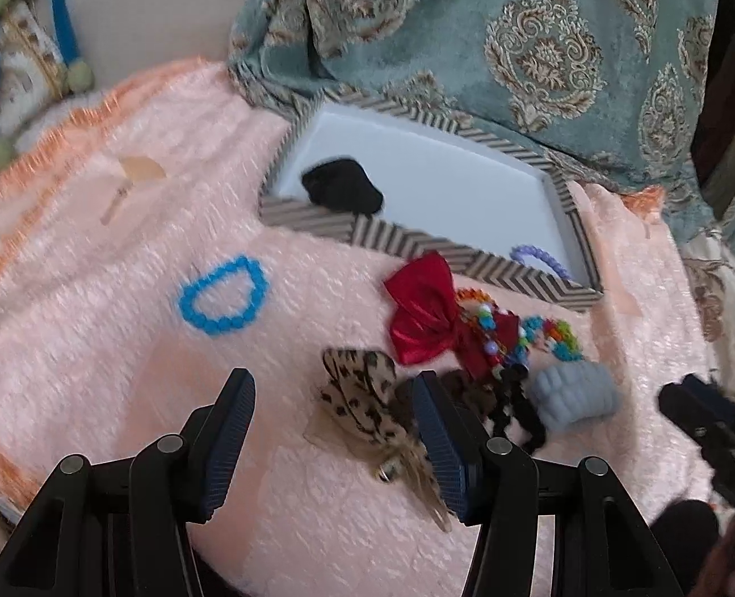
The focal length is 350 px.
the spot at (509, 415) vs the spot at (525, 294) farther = spot at (525, 294)
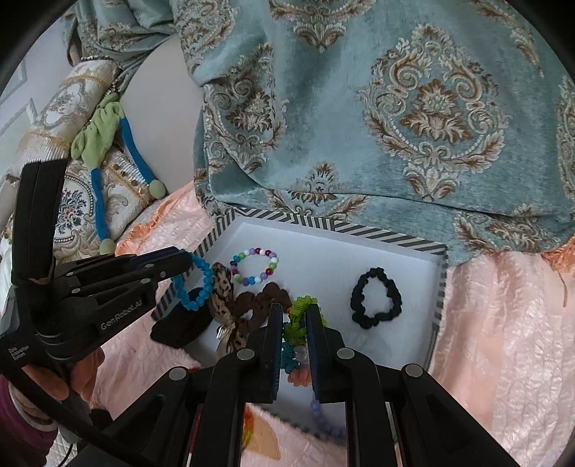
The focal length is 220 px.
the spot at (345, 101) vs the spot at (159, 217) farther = spot at (159, 217)
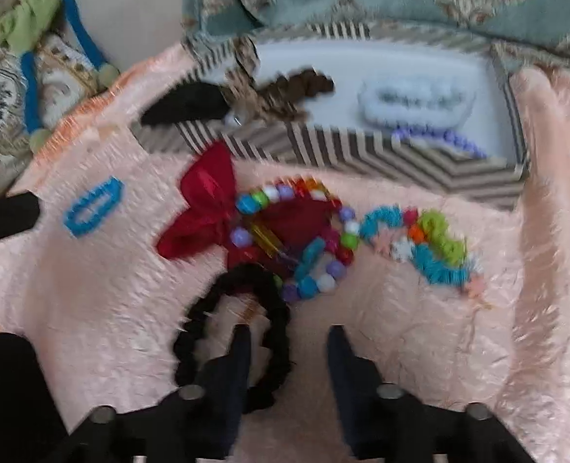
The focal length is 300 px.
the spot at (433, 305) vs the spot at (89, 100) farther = spot at (89, 100)
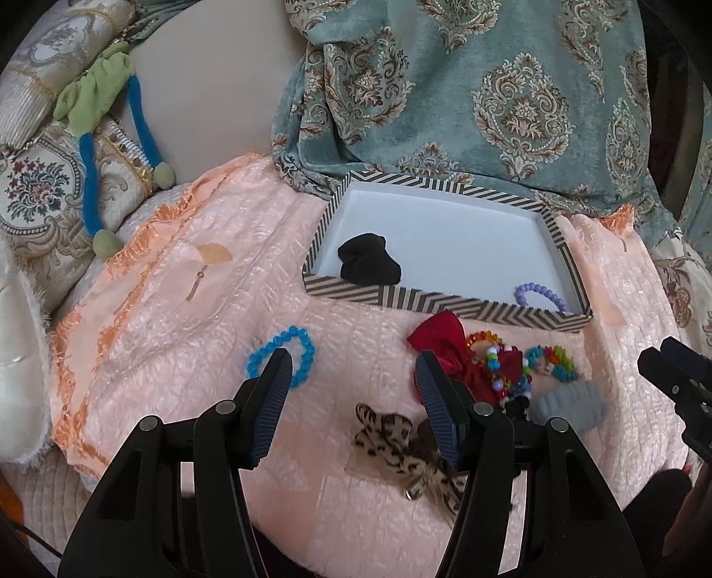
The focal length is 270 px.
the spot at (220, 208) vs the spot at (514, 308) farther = spot at (220, 208)
